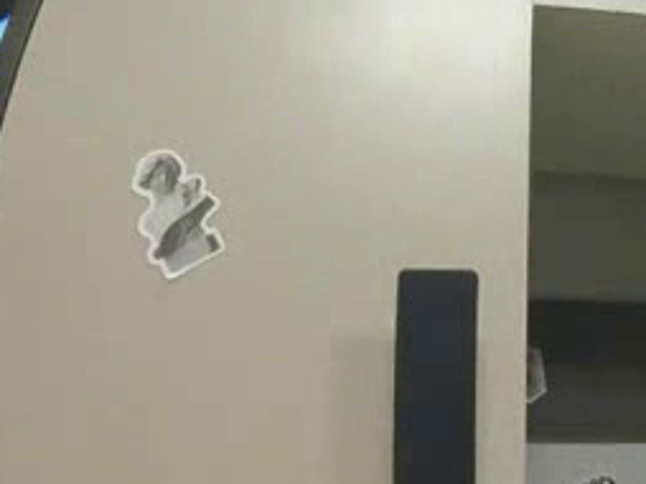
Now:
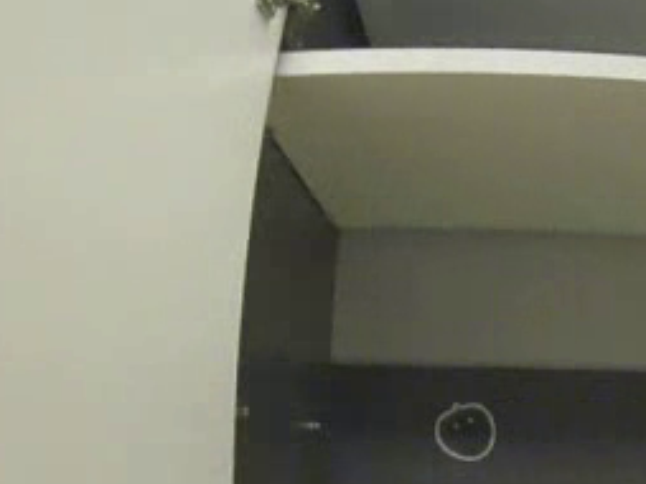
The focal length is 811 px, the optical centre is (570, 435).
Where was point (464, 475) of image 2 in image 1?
hidden
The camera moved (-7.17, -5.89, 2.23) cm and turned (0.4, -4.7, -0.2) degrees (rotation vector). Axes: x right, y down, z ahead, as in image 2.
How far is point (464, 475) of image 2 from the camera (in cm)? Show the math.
Match in image 1: hidden, so can't triangulate
Depth by eye ≈ 57.8 cm
